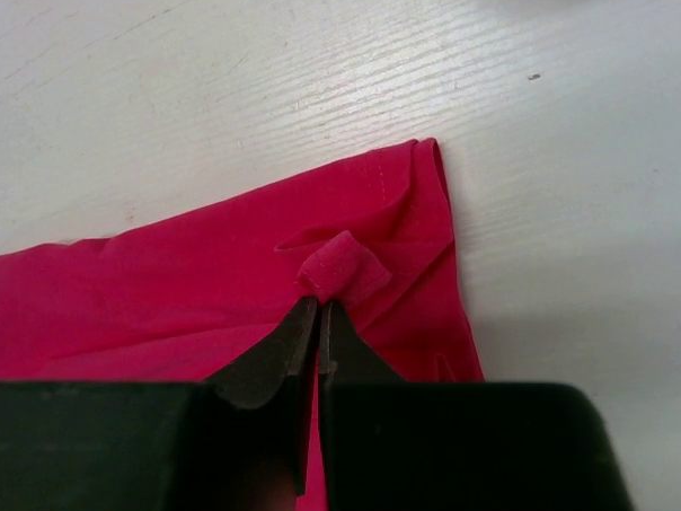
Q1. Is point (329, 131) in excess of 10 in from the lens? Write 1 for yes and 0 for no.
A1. 0

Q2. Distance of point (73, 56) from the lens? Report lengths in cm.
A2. 23.2 cm

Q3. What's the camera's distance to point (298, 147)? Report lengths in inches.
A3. 7.9 in

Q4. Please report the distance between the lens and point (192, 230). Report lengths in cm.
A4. 21.3 cm

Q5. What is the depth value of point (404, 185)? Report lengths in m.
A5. 0.182 m

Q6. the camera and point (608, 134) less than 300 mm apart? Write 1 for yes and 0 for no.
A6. 1

